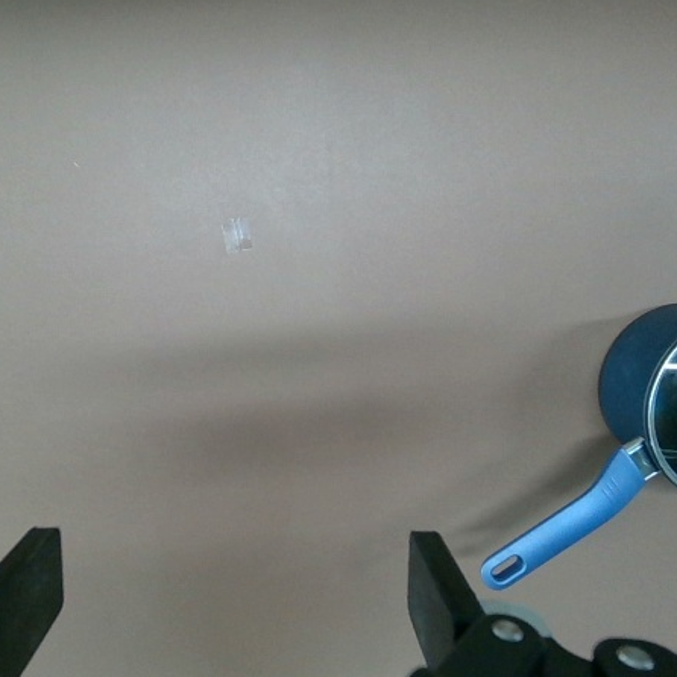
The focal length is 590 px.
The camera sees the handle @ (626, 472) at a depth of nineteen inches.
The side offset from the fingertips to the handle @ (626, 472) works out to twelve inches right.
